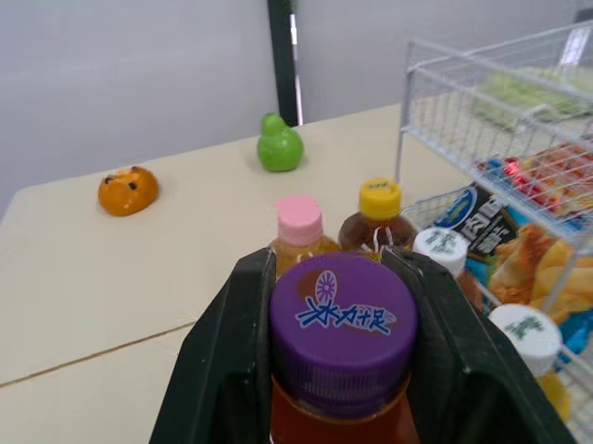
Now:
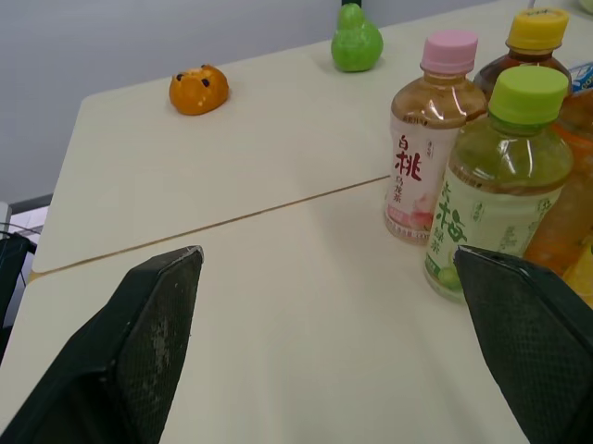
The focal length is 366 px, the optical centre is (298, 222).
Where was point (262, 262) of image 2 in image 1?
[156, 392]
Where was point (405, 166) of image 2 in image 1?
hidden
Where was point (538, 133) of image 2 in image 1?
hidden
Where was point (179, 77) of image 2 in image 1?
[107, 180]
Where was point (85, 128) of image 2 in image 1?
[11, 227]
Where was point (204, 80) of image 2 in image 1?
[131, 184]
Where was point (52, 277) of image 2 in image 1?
out of view
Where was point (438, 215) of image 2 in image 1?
hidden
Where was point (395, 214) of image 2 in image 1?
hidden
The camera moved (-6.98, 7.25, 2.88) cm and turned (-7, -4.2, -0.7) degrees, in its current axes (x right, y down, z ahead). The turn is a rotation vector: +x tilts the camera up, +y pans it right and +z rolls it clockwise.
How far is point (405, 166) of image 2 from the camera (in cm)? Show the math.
In image 1: hidden, so can't triangulate
Depth ≈ 25.5 cm
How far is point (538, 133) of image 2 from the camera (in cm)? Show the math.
In image 1: hidden, so can't triangulate
Depth ≈ 17.2 cm
